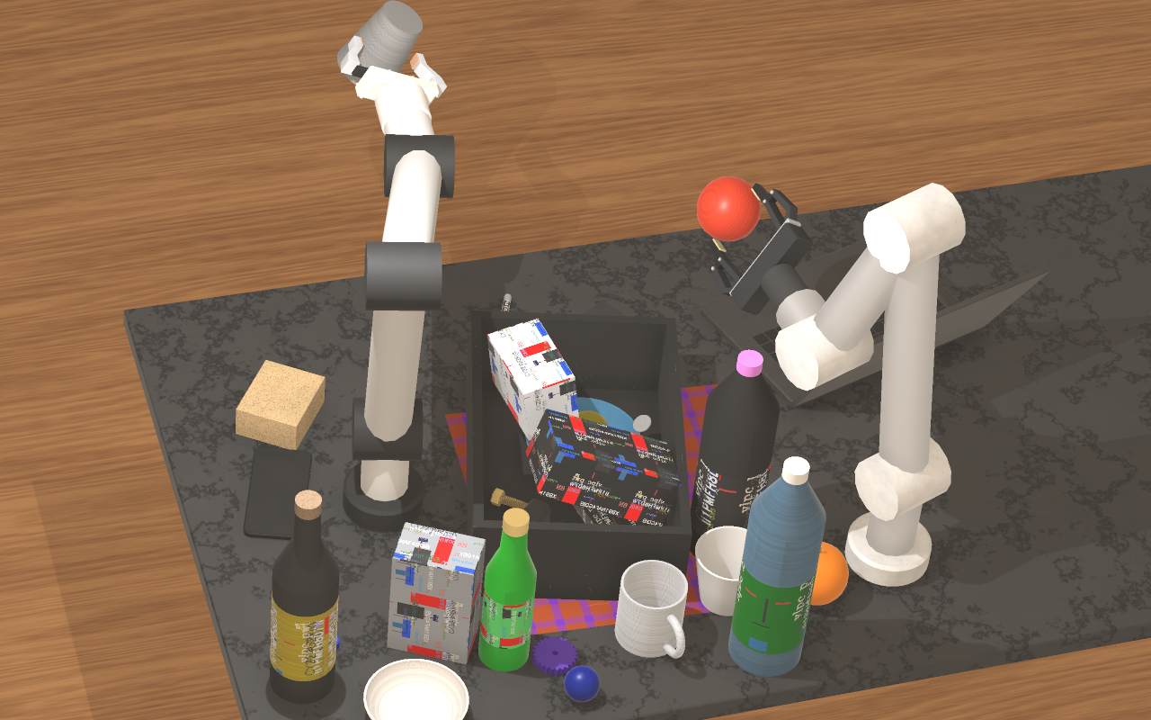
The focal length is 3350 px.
the box seen at (602, 468) z distance from camera (meters) = 4.0
the bottle seen at (508, 598) z-depth (meters) = 3.9
range to the cup seen at (719, 567) (meters) = 4.1
viewer distance to pixel (315, 472) (meters) = 4.2
distance to pixel (1, 75) minus distance to pixel (569, 399) (meters) = 1.8
lens-to-bolt seen at (505, 499) distance (meters) = 4.1
larger camera distance pixel (157, 655) or pixel (391, 445) = pixel (157, 655)
more remote of pixel (636, 88) and pixel (405, 634) = pixel (636, 88)
